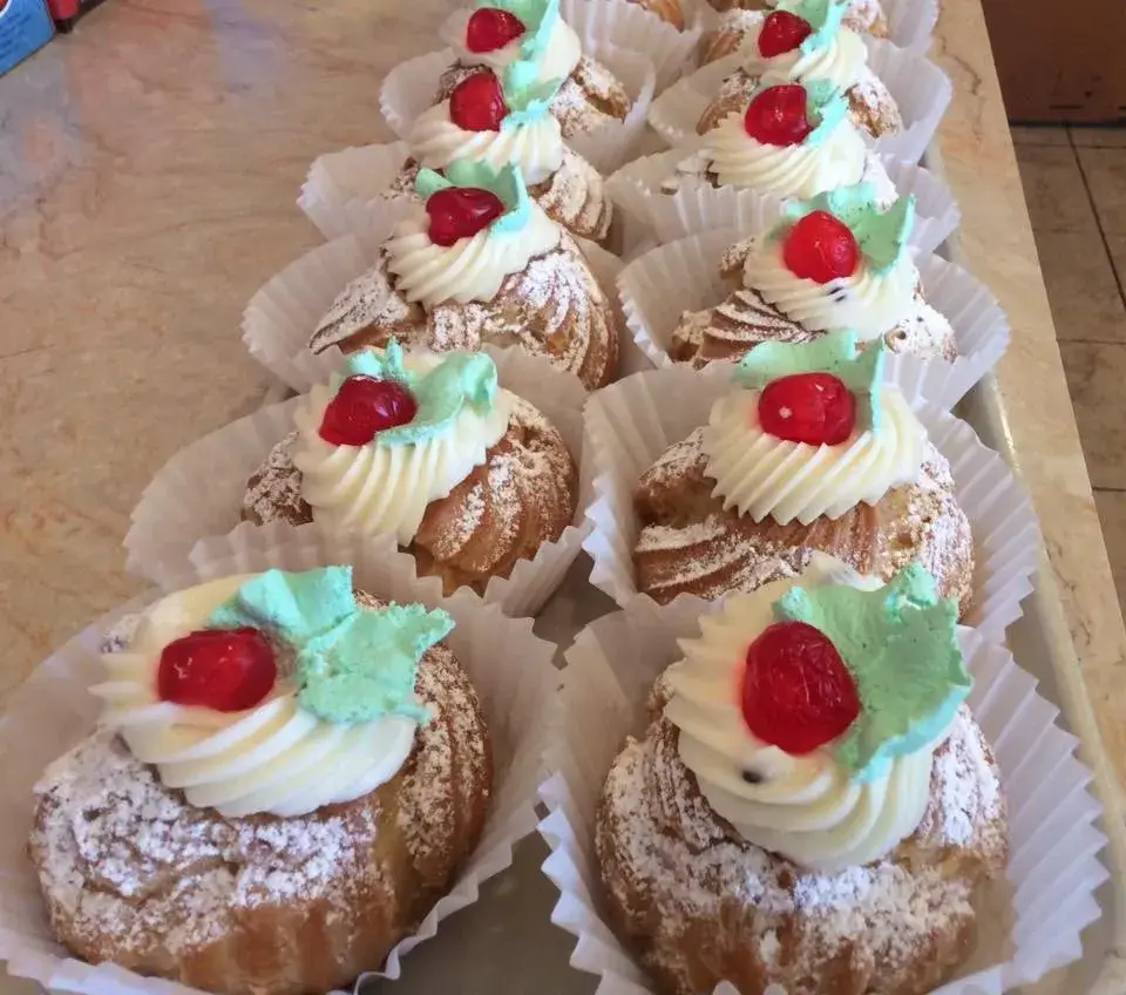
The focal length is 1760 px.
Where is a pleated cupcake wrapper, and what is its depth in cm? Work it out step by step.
Pixel: (269, 425)
Edges: (135, 509), (589, 481)
Size in the image = √((589 − 135)² + (509 − 481)²) = 455 px
True size ≈ 10.4 cm
Distance from the camera = focal length × true size ÷ size in the image = 1760 × 10.4 ÷ 455 = 40.2 cm
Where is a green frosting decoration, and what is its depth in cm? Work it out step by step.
Pixel: (339, 642)
Edges: (238, 590), (428, 712)
Size in the image = √((428 − 238)² + (712 − 590)²) = 226 px
True size ≈ 4.1 cm
Distance from the camera = focal length × true size ÷ size in the image = 1760 × 4.1 ÷ 226 = 31.9 cm
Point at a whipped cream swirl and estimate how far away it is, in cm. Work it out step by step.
Pixel: (244, 740)
Edges: (106, 665), (373, 790)
Size in the image = √((373 − 106)² + (790 − 665)²) = 295 px
True size ≈ 5.2 cm
Distance from the camera = focal length × true size ÷ size in the image = 1760 × 5.2 ÷ 295 = 31.0 cm
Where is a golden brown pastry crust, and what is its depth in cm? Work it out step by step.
Pixel: (784, 550)
Edges: (640, 532), (971, 536)
Size in the image = √((971 − 640)² + (536 − 532)²) = 331 px
True size ≈ 6.9 cm
Distance from the camera = focal length × true size ÷ size in the image = 1760 × 6.9 ÷ 331 = 36.7 cm
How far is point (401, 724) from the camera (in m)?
0.32
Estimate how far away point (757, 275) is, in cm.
41.3
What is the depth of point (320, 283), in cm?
46.0
